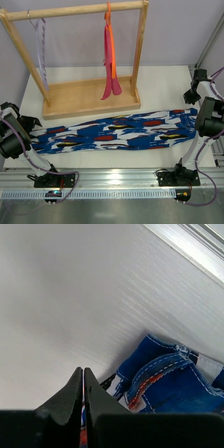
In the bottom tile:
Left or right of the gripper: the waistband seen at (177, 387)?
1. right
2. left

1

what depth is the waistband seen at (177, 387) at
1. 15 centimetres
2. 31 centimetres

1

